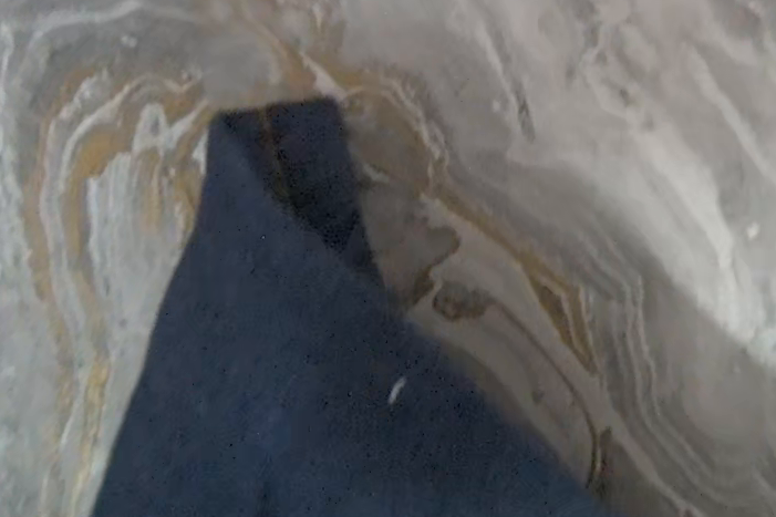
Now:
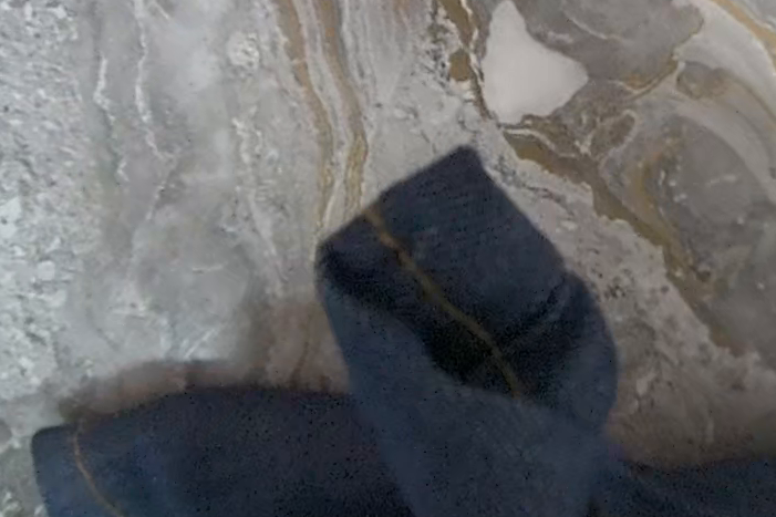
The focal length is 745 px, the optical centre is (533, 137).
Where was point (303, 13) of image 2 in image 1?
[50, 227]
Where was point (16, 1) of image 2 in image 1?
out of view
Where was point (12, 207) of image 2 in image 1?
out of view
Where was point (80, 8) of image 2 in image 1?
out of view
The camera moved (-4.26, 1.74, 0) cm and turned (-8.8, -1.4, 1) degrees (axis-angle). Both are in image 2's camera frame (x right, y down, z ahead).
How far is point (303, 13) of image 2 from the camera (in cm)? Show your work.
Match in image 1: (50, 227)
Lens distortion: small, but non-square pixels can throw off triangulation
Depth ≈ 14.0 cm
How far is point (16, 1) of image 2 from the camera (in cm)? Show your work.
Match in image 1: out of view, so can't triangulate
Depth ≈ 13.9 cm
